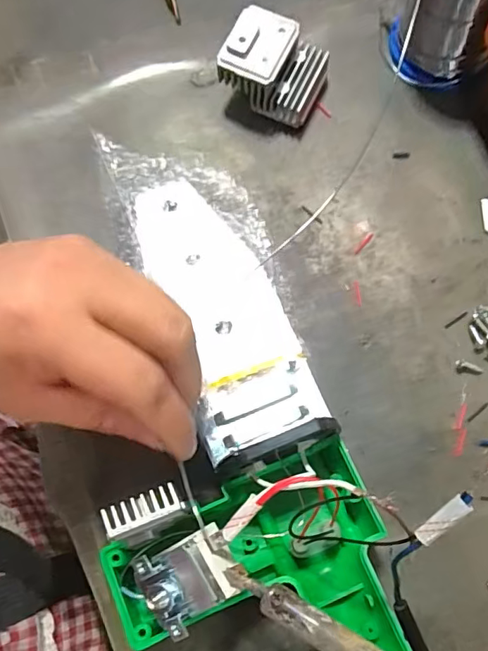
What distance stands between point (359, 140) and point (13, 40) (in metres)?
0.215

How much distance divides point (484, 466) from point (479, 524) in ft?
0.095

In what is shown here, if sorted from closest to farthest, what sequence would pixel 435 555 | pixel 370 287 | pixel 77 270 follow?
pixel 77 270
pixel 435 555
pixel 370 287

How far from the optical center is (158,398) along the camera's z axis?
0.573 feet

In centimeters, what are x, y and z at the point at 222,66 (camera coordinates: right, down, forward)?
(-0.9, -13.2, 30.7)

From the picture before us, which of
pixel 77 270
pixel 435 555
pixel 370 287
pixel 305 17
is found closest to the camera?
pixel 77 270

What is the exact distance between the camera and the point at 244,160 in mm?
311

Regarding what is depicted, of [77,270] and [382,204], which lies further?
[382,204]

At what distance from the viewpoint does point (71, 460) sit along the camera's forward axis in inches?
10.52

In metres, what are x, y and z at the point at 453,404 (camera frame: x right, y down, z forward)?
(0.109, 0.043, 0.245)

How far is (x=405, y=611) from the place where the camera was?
181 mm

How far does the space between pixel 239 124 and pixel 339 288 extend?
0.386 feet

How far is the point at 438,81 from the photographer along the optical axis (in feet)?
1.067

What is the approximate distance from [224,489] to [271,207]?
0.533ft

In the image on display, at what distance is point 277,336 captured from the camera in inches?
9.29

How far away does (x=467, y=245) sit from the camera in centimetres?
28.3

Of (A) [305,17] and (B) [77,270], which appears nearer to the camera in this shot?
(B) [77,270]

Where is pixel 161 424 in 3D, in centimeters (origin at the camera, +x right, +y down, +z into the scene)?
(-3.0, 3.9, 18.2)

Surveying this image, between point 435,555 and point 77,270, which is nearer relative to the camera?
point 77,270

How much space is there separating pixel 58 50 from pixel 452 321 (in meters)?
0.279

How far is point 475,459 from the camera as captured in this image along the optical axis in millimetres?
233

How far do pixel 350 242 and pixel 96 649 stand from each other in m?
0.280

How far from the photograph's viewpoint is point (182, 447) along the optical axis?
0.634ft
